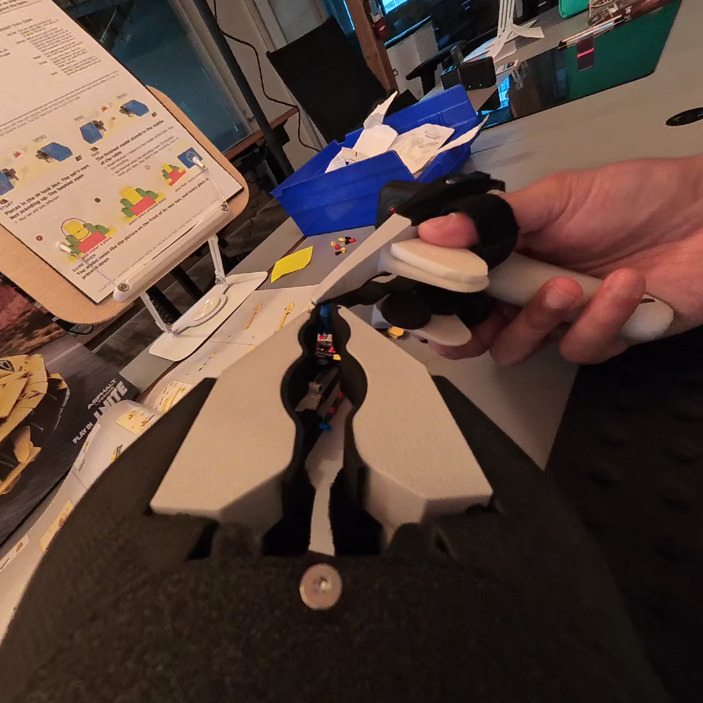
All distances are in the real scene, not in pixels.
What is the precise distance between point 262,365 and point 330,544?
0.172 m

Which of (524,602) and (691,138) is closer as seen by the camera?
(524,602)

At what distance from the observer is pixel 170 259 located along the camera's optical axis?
1.545 ft

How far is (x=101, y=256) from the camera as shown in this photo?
43.6cm

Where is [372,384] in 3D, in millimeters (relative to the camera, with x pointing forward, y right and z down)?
(94, 5, 9)

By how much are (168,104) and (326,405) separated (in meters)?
0.538

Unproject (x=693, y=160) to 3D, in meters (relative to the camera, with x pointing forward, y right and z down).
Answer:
(0.163, 0.150, -0.085)

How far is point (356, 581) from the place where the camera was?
2.03 inches

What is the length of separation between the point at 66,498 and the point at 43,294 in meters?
0.243

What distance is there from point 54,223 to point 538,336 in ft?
1.807

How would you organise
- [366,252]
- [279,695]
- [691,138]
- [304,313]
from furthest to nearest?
[691,138] → [366,252] → [304,313] → [279,695]

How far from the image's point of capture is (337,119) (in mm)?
1301

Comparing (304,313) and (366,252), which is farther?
(366,252)

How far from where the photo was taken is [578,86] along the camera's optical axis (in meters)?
0.595

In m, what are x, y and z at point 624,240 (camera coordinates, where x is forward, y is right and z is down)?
(0.174, 0.128, -0.053)

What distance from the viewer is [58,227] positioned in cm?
41.8

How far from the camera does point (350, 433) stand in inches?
3.21

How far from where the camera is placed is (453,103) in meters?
0.551

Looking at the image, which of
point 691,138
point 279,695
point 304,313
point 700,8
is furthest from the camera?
point 700,8

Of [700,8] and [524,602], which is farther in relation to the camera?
[700,8]

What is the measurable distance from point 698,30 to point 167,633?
89.3 cm

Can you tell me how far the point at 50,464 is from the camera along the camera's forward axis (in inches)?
16.38

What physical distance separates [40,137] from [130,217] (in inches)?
5.53
